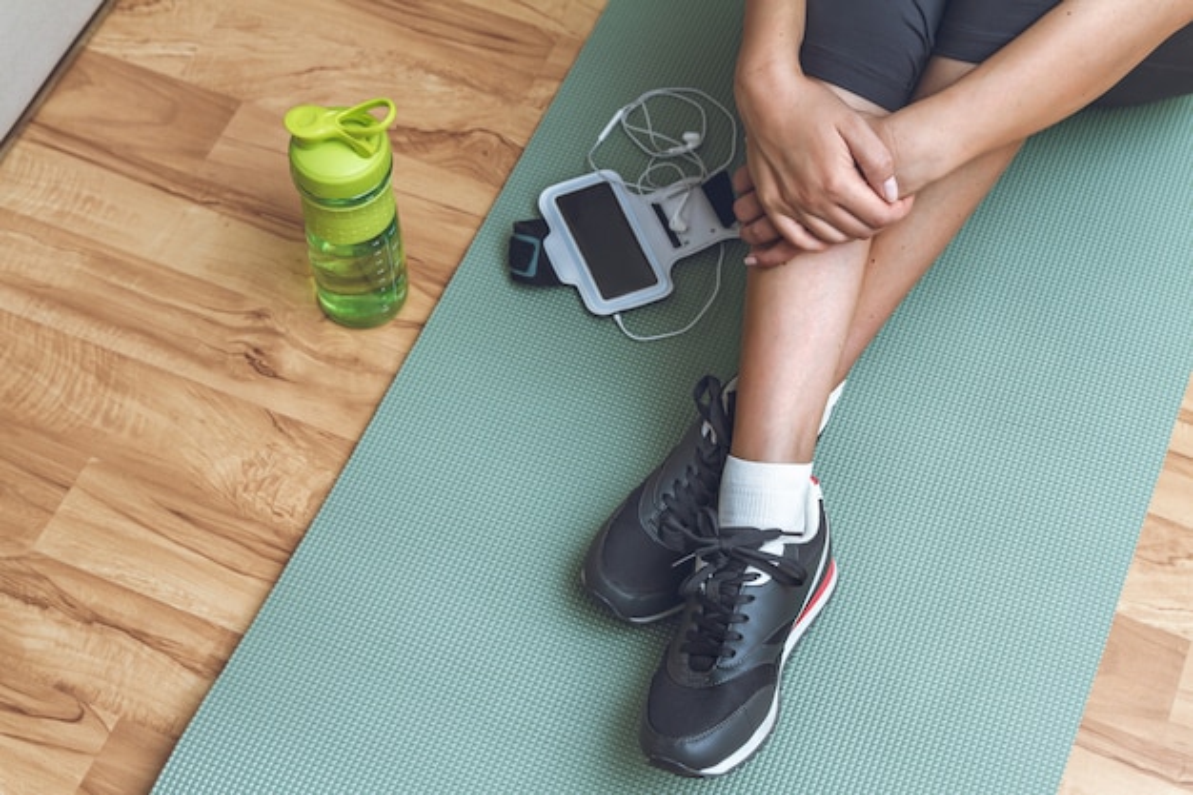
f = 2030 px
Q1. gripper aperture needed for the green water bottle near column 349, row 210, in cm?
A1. 7 cm

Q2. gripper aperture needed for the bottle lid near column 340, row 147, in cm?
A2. 9 cm

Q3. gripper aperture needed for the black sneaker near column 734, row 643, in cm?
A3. 9 cm

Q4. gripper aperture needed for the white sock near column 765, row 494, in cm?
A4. 7 cm

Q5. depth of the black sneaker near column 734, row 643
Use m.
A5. 1.58 m

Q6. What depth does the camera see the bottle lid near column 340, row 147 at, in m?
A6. 1.58 m

